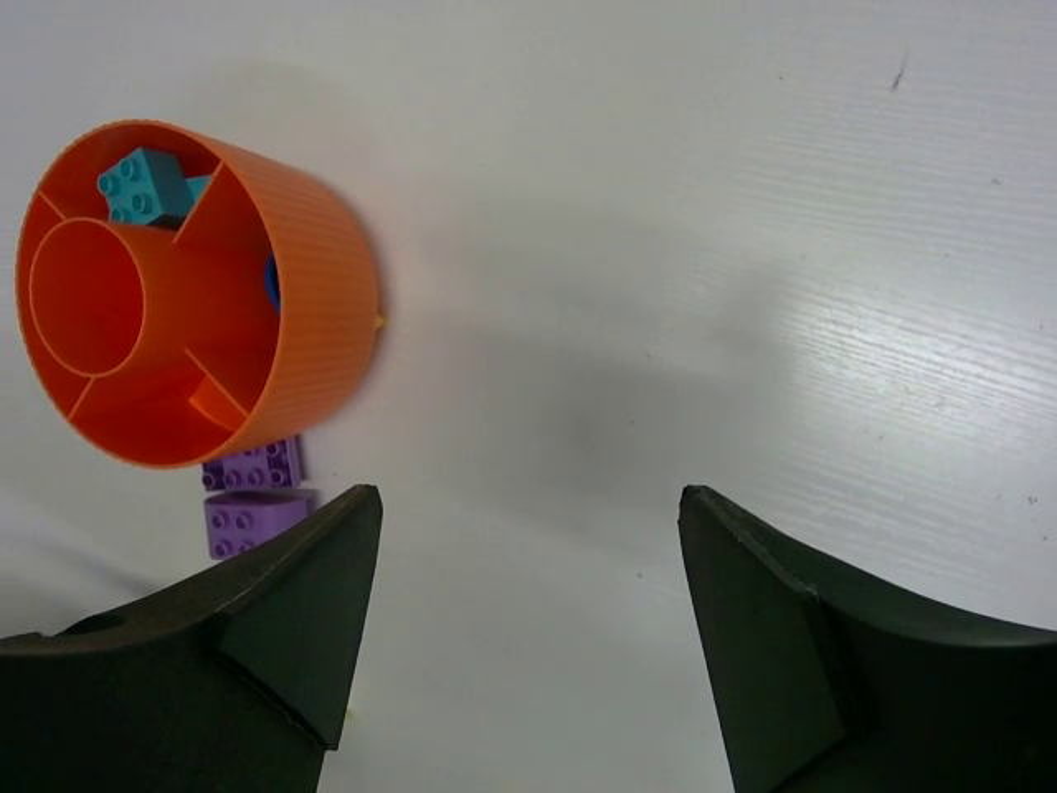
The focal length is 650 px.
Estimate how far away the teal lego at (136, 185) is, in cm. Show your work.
Real size ≈ 4.0 cm
Endpoints: (98, 181), (189, 191)
Apparent size = sqrt((189 - 98)^2 + (191 - 181)^2) = 92 px
Depth = focal length * real size / apparent size = 650 * 4.0 / 92 = 28.3 cm
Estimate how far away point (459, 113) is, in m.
0.319
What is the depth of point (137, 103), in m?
0.377
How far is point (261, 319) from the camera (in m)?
0.296
